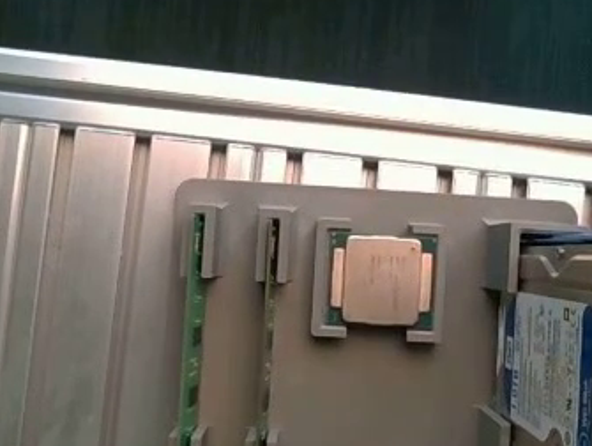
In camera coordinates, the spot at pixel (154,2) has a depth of 120.8 centimetres.
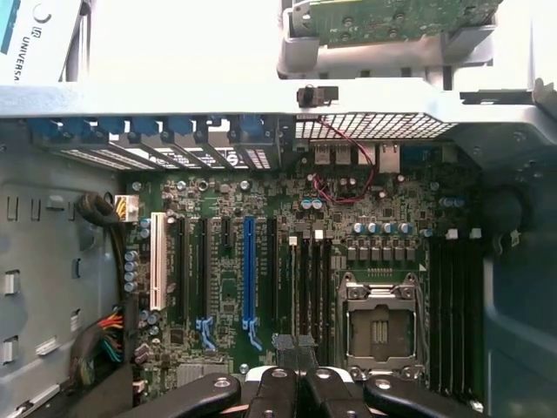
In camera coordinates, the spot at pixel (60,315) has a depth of 23.9 centimetres.
